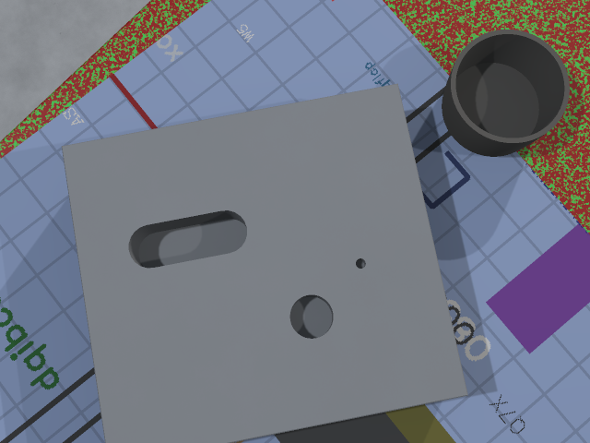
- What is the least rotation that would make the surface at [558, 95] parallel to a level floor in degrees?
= 88
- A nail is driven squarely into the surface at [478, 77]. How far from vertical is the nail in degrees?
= 0
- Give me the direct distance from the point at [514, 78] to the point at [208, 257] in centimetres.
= 23
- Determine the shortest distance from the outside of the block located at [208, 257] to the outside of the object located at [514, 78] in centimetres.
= 3
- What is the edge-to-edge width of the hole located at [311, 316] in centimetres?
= 2
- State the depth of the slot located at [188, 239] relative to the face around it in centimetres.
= 3
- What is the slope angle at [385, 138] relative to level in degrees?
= 0
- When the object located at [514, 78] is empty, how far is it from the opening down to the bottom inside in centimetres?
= 4
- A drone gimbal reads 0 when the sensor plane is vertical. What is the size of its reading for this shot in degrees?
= 81
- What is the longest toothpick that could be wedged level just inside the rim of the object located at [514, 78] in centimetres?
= 6
